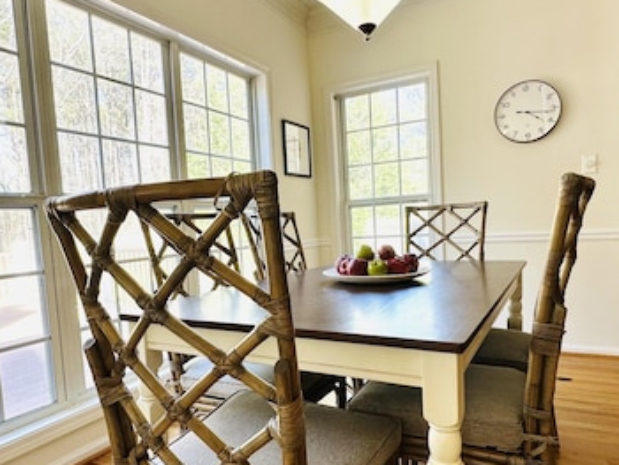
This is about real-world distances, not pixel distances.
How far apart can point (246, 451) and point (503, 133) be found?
3.13 meters

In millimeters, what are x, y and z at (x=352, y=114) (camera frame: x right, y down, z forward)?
(352, -967, 3949)

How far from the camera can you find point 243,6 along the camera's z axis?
3198mm

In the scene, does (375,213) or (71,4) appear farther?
(375,213)

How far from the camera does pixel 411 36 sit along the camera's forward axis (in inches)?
140

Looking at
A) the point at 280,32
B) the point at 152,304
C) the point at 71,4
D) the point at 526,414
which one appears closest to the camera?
the point at 152,304

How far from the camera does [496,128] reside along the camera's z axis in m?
3.33

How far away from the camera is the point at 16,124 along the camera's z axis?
1854 millimetres

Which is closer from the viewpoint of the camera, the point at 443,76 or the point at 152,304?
the point at 152,304

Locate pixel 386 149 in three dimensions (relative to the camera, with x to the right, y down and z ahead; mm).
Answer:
(610, -652, 3809)

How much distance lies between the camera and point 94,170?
218 cm

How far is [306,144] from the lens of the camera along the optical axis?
3.90 meters

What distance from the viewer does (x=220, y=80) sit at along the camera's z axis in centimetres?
314

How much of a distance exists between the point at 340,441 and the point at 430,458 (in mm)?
186

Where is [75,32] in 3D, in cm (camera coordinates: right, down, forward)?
(-106, -90, 214)

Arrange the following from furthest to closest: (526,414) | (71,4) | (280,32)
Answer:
(280,32) → (71,4) → (526,414)

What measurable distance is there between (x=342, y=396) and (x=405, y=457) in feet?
1.92

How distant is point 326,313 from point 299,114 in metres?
2.94

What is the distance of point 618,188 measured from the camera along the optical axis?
300cm

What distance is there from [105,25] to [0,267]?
1268 millimetres

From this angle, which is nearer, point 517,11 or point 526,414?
point 526,414

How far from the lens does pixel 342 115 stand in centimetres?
398

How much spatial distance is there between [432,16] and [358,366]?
127 inches
